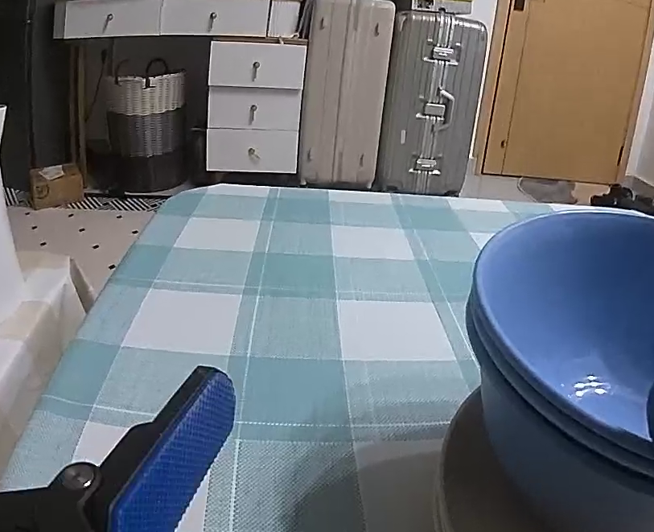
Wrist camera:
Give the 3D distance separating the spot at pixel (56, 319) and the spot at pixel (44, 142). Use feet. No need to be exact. Approx. 6 ft.
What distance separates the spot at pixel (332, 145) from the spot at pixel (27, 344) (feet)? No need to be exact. Approx. 6 ft.
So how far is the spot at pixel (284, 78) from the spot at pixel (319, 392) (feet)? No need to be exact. Approx. 6 ft.
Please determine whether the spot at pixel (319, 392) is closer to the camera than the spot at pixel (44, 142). Yes.
